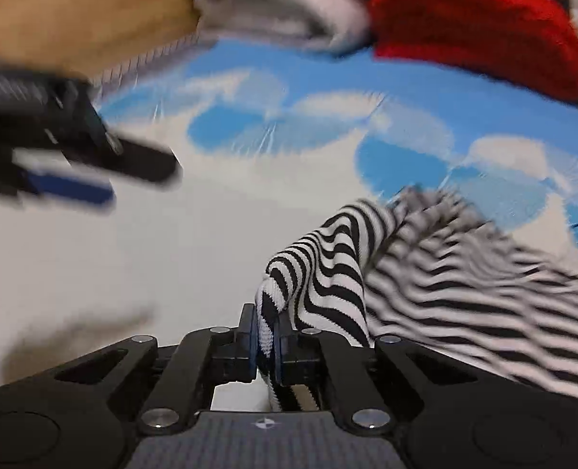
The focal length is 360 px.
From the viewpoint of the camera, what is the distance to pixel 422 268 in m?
0.24

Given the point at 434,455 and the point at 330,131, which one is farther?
the point at 330,131

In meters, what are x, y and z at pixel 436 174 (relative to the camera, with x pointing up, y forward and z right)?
(0.072, 0.405, 0.179)

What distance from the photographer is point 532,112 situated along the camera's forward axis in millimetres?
549

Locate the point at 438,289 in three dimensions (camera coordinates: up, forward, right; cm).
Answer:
(-3.7, 22.8, 10.1)

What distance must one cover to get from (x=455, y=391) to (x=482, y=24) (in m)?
0.83

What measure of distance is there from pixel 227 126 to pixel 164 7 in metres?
0.77

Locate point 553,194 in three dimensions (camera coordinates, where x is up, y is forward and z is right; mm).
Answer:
(49, 360, 333)

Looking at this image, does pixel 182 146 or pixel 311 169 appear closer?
pixel 311 169

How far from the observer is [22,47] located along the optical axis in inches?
25.88

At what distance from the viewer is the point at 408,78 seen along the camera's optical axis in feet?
2.17

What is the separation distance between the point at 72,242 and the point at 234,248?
19.9 centimetres

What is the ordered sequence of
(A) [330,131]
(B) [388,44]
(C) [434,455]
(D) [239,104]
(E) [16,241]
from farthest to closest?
1. (B) [388,44]
2. (D) [239,104]
3. (A) [330,131]
4. (E) [16,241]
5. (C) [434,455]

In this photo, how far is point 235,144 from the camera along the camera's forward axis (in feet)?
1.61

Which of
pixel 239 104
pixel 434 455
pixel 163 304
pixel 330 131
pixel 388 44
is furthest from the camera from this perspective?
pixel 388 44

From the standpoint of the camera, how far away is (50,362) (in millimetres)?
241

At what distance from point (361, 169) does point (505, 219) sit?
0.589ft

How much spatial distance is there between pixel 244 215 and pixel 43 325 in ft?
0.76

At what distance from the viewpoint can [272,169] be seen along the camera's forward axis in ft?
1.41

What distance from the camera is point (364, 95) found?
60.1 centimetres

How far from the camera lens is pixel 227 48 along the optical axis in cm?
90.0

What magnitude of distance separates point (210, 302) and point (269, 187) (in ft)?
0.55

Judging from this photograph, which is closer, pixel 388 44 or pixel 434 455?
pixel 434 455
